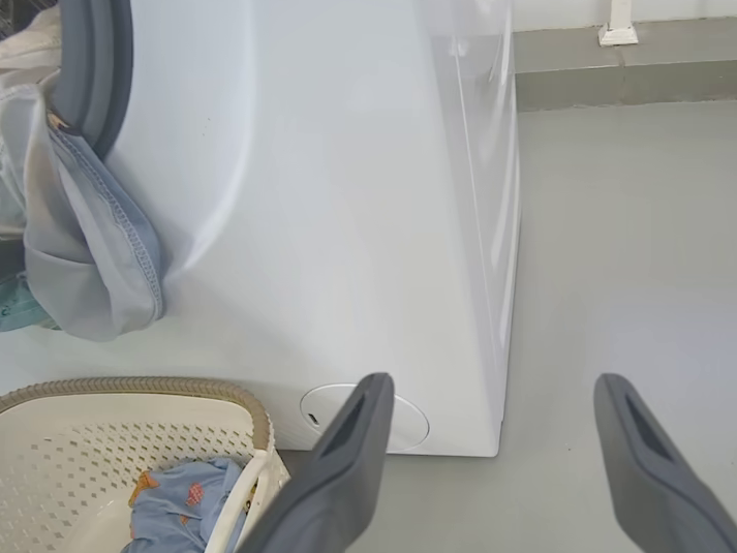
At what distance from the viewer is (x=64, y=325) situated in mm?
300

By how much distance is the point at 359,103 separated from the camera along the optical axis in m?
0.223

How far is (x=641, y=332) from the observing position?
1.576 ft

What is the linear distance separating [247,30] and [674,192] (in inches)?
24.04

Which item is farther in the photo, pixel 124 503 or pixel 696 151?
pixel 696 151

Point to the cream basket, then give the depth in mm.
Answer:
[106, 386], 434 mm

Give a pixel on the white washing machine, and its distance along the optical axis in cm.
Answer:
(313, 194), 26.2 cm

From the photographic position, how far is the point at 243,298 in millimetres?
331

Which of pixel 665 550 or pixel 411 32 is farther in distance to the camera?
pixel 411 32

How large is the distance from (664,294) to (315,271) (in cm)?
40.9

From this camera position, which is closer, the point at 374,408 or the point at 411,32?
the point at 374,408

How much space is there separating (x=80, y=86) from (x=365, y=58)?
153mm

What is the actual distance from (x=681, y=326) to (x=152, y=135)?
0.482 meters

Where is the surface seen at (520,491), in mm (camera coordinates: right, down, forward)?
(125, 181, 402)

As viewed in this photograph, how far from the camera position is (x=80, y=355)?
43.1 cm

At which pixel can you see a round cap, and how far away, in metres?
[410, 417], 0.384 metres

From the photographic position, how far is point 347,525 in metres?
0.077

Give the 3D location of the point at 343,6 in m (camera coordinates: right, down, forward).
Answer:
(-0.008, -0.100, 0.198)

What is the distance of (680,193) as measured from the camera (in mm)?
619

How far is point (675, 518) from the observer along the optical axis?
0.197 ft
